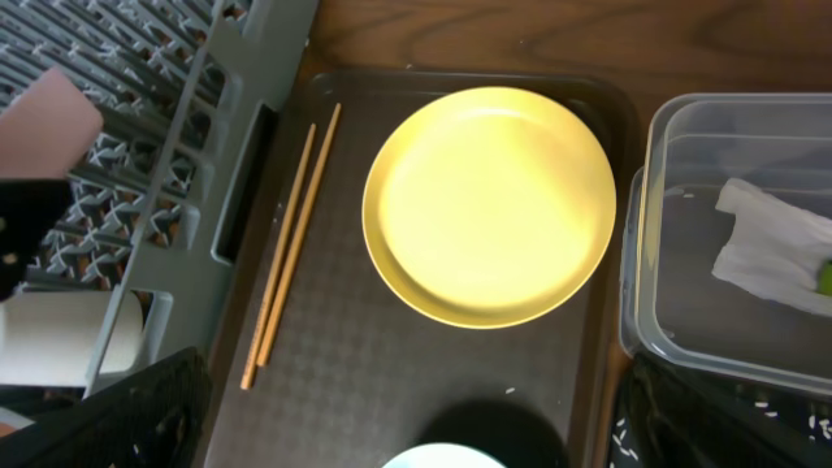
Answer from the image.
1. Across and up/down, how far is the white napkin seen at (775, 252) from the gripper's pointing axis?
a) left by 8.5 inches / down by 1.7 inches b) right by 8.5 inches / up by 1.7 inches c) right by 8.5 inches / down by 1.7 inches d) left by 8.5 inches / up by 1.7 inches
c)
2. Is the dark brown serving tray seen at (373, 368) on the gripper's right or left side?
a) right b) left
b)
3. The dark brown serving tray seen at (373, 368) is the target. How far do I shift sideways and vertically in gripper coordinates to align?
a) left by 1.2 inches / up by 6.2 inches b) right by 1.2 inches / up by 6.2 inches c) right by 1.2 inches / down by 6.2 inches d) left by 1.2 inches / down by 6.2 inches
d)
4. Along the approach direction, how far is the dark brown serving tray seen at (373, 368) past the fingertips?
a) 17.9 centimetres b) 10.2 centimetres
a)
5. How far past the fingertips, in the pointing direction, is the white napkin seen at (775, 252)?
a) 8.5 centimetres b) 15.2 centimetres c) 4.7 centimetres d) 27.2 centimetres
b)
